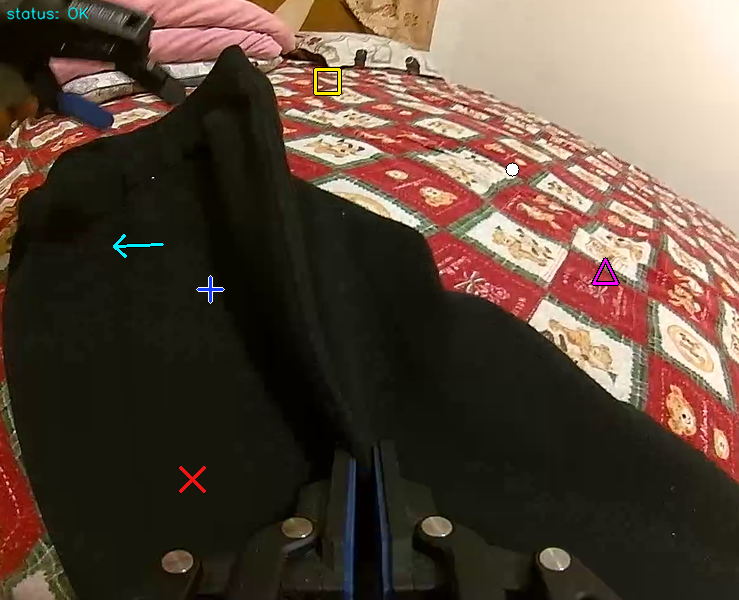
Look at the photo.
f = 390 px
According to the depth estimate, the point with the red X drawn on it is 9.8 centimetres from the camera.
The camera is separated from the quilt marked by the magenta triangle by 29.8 centimetres.
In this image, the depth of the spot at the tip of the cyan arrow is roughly 15.4 centimetres.
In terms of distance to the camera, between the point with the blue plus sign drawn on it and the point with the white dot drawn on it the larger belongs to the point with the white dot drawn on it.
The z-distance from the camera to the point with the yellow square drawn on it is 77.3 centimetres.
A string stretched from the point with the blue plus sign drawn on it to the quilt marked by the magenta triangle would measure 31.5 centimetres.
